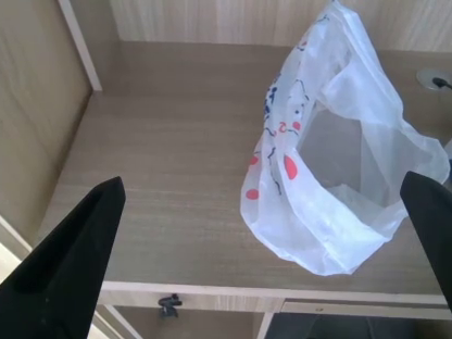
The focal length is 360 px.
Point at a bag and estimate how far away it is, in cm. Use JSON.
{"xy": [340, 148], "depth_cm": 52.2}
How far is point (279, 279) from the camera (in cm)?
41.8
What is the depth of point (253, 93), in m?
0.60
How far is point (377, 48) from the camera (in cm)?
66.6
